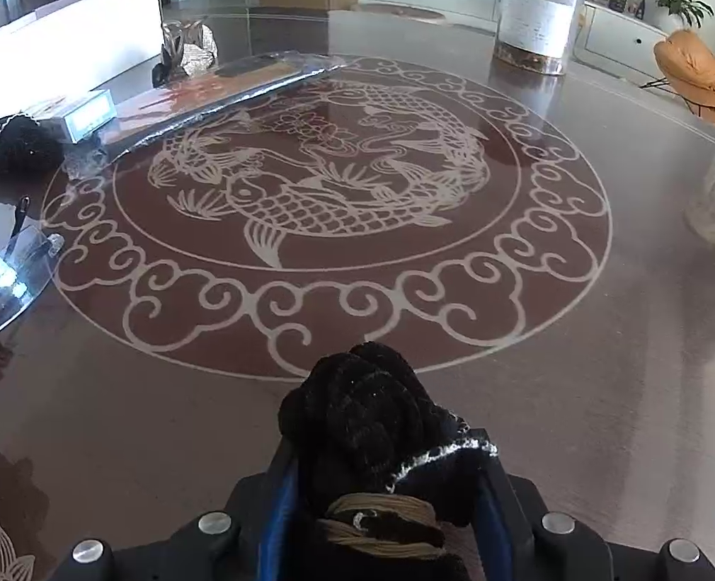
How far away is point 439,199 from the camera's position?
0.714 feet

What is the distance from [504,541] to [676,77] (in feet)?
6.614

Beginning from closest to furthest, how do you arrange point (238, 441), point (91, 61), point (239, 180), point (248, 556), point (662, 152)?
point (248, 556), point (238, 441), point (239, 180), point (662, 152), point (91, 61)

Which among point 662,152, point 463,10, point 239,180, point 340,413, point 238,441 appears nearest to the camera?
point 340,413

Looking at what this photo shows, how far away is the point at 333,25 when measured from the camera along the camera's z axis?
469 millimetres

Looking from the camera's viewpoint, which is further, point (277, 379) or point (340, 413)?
point (277, 379)

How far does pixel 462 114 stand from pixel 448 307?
0.185 metres

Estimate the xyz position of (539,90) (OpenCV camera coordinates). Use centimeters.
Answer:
(16.2, -18.7, 34.5)

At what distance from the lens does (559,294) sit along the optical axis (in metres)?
0.175

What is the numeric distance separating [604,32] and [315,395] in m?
2.848

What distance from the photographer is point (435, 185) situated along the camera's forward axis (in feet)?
0.741

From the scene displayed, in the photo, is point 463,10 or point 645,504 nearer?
point 645,504

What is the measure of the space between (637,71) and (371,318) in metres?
2.813

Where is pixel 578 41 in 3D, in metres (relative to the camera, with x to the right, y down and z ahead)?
(1.305, -1.558, 2.092)

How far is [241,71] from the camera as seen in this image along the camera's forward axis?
317 millimetres

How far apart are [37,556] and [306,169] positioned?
22.1 centimetres

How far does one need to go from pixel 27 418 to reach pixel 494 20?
9.686 ft

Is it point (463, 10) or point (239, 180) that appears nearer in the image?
point (239, 180)

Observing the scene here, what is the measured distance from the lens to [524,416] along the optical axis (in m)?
0.137

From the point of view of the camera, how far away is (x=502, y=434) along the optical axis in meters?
0.133

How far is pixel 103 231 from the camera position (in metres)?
0.202

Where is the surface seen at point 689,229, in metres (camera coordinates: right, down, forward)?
(0.210, -0.044, 0.218)

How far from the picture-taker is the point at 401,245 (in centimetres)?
19.3
